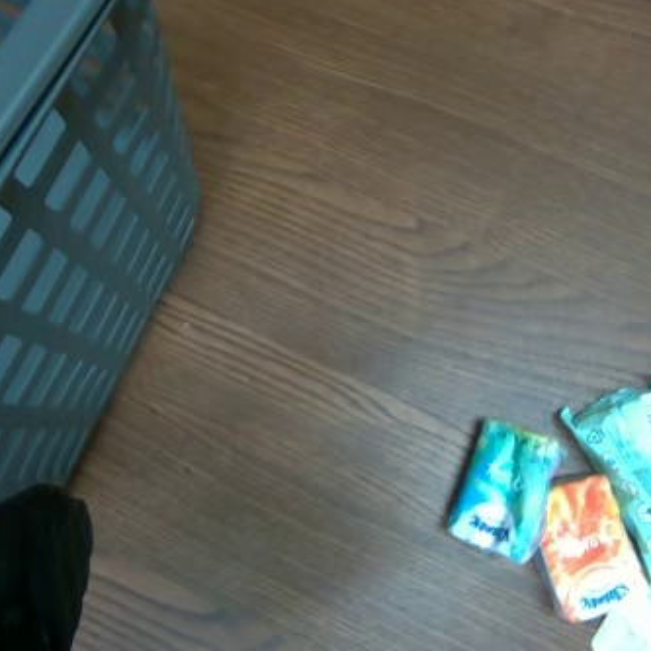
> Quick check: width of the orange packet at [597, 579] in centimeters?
5.1
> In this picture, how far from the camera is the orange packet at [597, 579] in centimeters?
37.2
